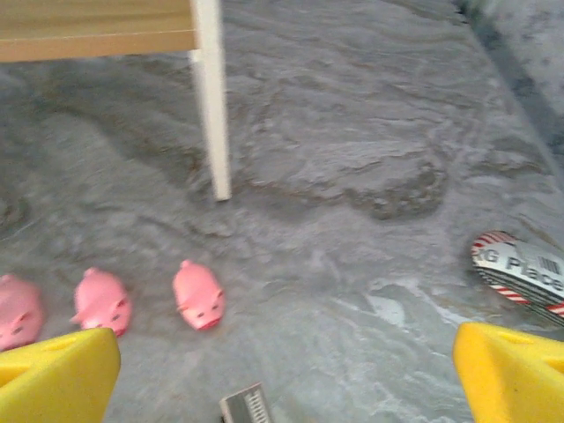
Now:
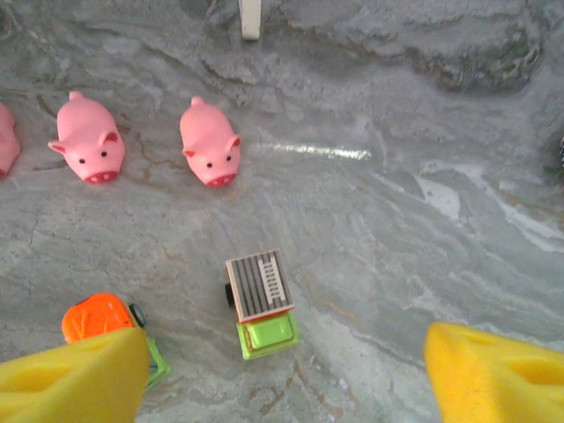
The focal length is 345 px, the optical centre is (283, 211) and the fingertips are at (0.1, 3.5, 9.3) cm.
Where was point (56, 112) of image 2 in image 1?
[74, 284]
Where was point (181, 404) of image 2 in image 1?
out of view
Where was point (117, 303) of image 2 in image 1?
out of view
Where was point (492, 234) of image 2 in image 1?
[434, 335]
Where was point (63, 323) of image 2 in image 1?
out of view
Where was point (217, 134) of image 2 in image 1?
[204, 289]
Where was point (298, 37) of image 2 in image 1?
[259, 192]
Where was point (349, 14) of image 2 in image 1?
[297, 168]
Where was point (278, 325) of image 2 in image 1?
out of view
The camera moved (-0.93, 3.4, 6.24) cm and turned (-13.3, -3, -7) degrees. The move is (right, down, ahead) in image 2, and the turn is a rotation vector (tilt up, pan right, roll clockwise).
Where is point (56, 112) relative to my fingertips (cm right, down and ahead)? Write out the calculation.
Match in image 1: (74, 284)
Lens distortion: small
Without the rotation = (74, 284) rotated by (13.3, 3, 7) degrees = (98, 178)
Parallax in y = 178 - 112 = 66 px
Pixels from centre = 178 - 211 = -33 px
Depth = (focal length × move down - pixels from centre × move ahead) / parallax = (345 × 3.4 - (-33) × 6.24) / 66 = (1173 - (-205.92)) / 66 = 1378.92 / 66 = 20.9 cm
Right of the camera ≈ -13.9 cm
Down from the camera ≈ -6.1 cm
Offset = (right, down, depth) - fingertips = (-13.9, -6.1, 20.9) - (0.1, 3.5, 9.3) = (-14.0, -9.6, 11.6) cm
Would the fingertips close on that exact spot? no
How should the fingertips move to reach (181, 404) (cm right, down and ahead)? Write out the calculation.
Match in image 1: out of view, so can't triangulate
Estimated depth ≈ 17.1 cm
Right of the camera = (x - centre x) × depth / focal length = (181 - 283) × 17.1 / 345 = -5.1 cm
Down from the camera = (y - centre y) × depth / focal length = (404 - 211) × 17.1 / 345 = 9.6 cm
Offset = (right, down, depth) - fingertips = (-5.1, 9.6, 17.1) - (0.1, 3.5, 9.3) = (-5.2, 6.1, 7.8) cm
Would the fingertips close on that exact spot? no
